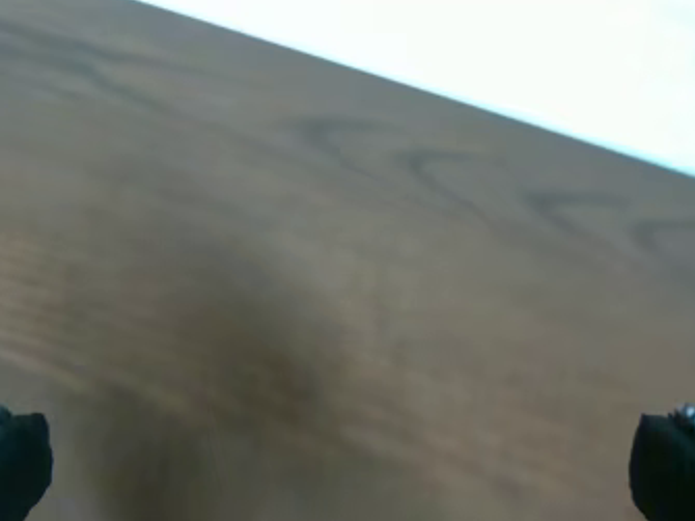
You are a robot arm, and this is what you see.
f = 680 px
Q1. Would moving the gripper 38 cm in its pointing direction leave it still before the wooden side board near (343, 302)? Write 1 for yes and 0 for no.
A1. 0

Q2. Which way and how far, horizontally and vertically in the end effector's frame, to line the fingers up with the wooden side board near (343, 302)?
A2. left: 0.1 cm, then down: 17.4 cm

